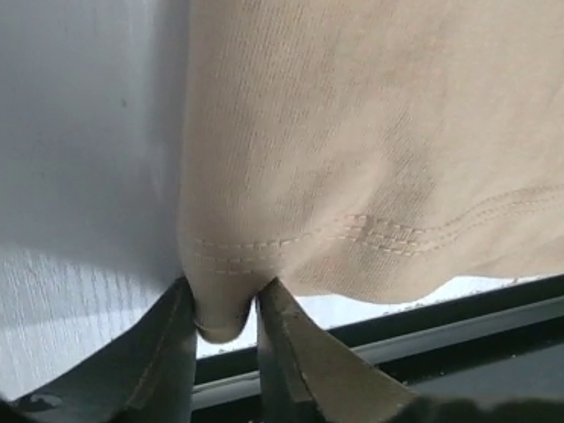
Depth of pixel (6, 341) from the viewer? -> Relative to the camera, pixel (6, 341) sits at a depth of 13.3cm.
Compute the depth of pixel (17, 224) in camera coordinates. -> Relative to the camera, pixel (17, 224) sits at a depth of 11.5cm.
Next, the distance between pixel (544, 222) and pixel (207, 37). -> A straight line from pixel (544, 222) to pixel (207, 37) would be 11.8cm long.
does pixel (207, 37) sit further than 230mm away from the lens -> no
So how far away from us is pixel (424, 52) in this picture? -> Relative to the camera, pixel (424, 52) sits at a depth of 12.3cm.
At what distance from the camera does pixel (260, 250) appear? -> Along the camera's viewing axis, pixel (260, 250) is 13.2cm out.
